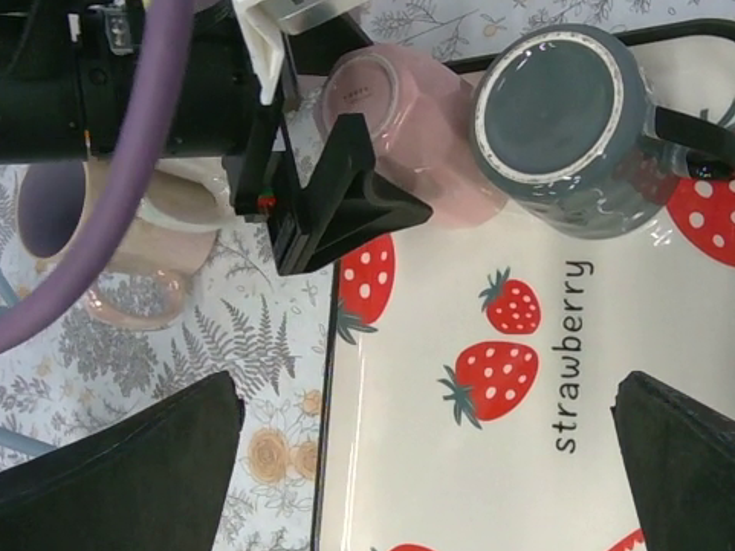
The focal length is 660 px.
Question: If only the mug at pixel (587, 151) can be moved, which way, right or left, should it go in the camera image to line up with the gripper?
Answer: left

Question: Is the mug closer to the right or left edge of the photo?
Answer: right

